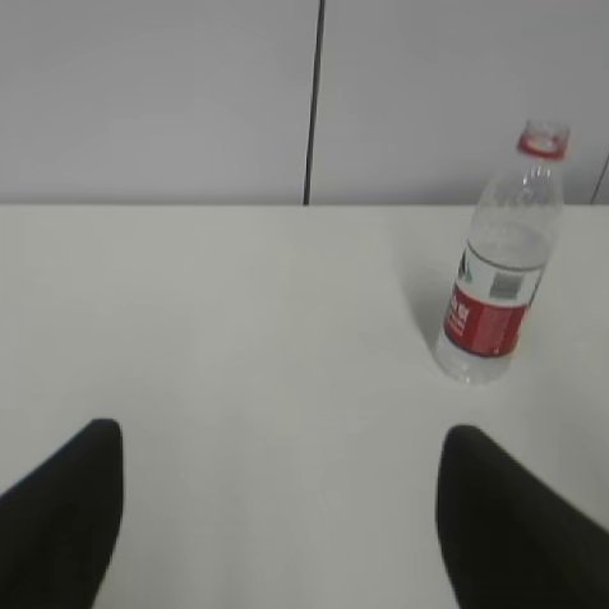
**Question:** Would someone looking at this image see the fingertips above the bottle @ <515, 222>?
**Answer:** no

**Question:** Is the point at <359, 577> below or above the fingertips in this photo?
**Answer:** below

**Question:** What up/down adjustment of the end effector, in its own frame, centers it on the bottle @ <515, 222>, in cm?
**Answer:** down: 4.5 centimeters

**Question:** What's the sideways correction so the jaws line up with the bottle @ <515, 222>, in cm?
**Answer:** right: 16.7 centimeters

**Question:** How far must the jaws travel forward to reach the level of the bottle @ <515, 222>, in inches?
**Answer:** around 13.4 inches

